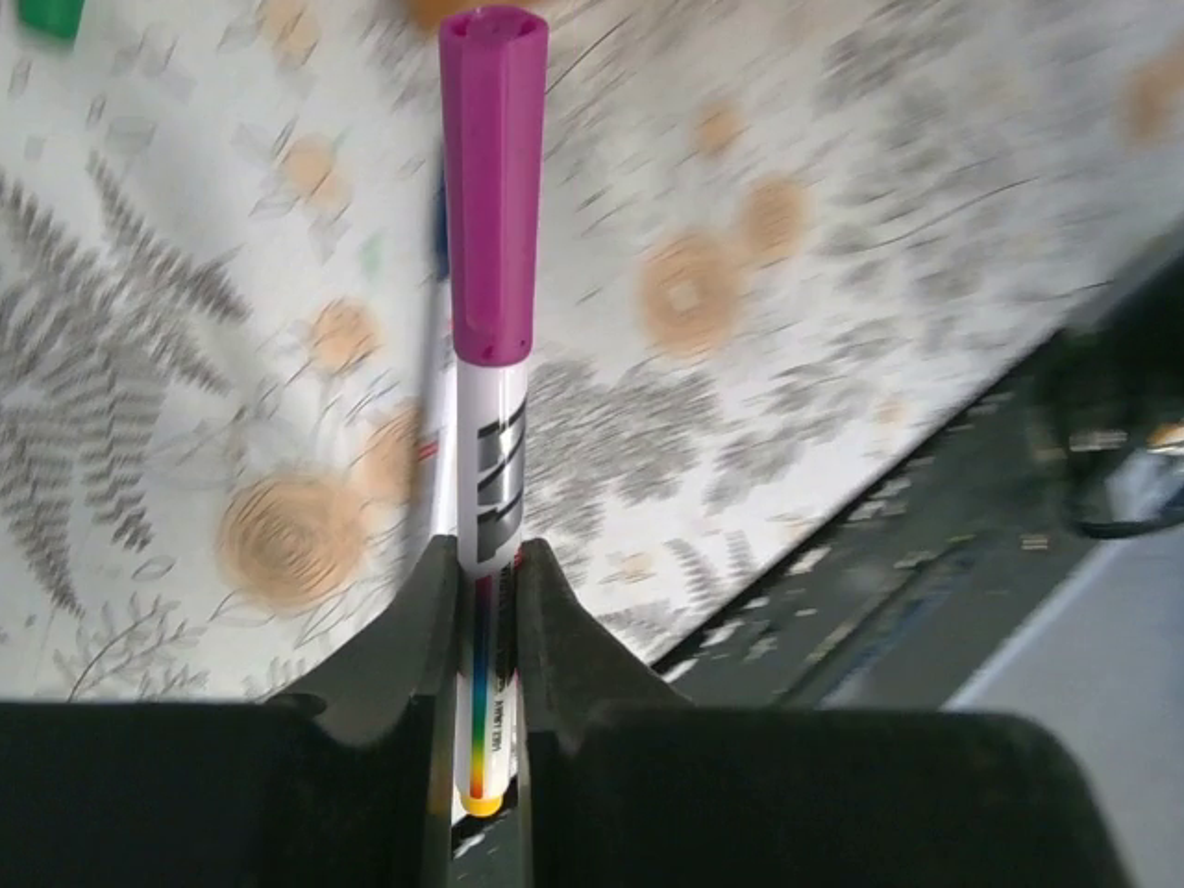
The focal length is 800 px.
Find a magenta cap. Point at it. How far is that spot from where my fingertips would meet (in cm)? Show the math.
Where the fingertips would meet: pixel (489, 556), depth ≈ 14.9 cm
Magenta cap: pixel (496, 36), depth ≈ 8.7 cm
Ahead = object depth - fingertip depth = 8.7 - 14.9 = -6.2 cm
Right of the fingertips ≈ 0.2 cm
Down from the fingertips ≈ -6.5 cm
Total distance = √(ahead² + right² + down²) = √((-6.2)² + 0.2² + (-6.5)²) = 9.0 cm
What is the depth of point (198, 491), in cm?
20.6
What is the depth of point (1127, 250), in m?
0.363
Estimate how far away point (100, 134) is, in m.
0.182
